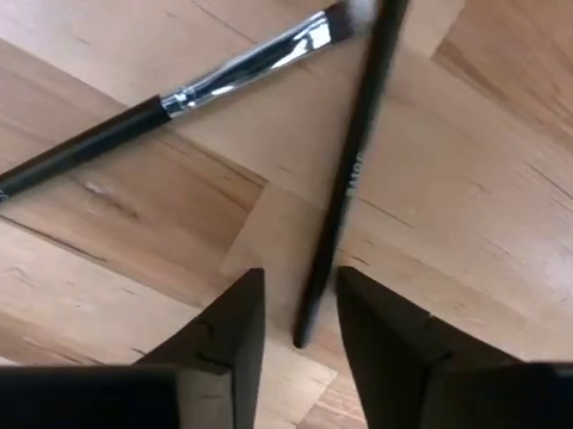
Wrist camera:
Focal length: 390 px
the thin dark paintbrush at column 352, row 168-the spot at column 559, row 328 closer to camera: the thin dark paintbrush at column 352, row 168
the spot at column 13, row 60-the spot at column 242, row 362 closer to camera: the spot at column 242, row 362
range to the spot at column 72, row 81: 9.0 centimeters
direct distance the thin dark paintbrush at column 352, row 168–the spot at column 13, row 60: 8.6 centimeters
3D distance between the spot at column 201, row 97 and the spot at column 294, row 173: 3.1 centimeters
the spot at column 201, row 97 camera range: 9.4 centimeters
